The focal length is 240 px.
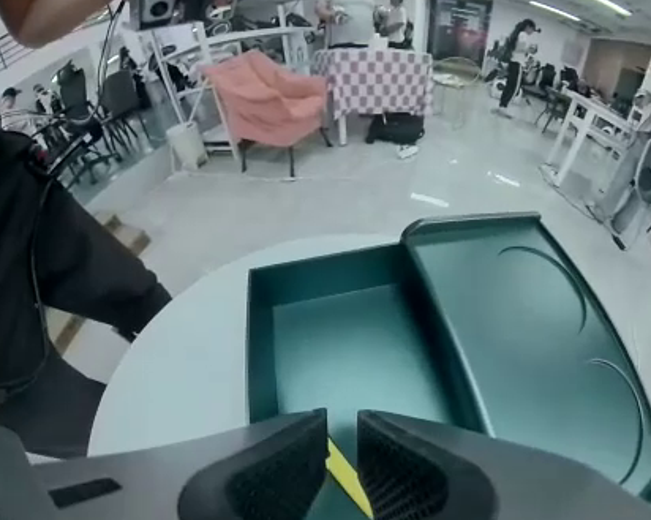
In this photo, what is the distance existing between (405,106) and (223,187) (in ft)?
6.582

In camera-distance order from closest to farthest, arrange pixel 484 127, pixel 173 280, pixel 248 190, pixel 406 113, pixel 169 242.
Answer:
pixel 173 280, pixel 169 242, pixel 248 190, pixel 406 113, pixel 484 127

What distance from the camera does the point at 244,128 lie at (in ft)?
6.020

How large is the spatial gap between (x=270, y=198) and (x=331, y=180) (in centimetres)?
52.6

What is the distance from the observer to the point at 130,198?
2075 millimetres

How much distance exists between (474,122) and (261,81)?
3077 mm

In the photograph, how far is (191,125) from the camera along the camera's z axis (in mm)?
2219

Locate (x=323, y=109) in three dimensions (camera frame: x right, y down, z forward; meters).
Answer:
(-0.031, -1.403, 2.092)

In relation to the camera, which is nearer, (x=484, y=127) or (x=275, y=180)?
(x=275, y=180)

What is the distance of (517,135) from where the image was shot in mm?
2851

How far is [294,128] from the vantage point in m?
1.868

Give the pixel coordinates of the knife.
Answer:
(343, 478)

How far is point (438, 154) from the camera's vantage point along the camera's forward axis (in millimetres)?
2311

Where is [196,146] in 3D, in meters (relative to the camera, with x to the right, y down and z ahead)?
(-1.389, -1.258, 2.367)

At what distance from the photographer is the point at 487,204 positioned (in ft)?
5.654

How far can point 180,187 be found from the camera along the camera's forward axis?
224.2cm

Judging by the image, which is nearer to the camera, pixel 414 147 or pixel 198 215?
pixel 198 215

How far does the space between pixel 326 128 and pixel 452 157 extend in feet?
4.884
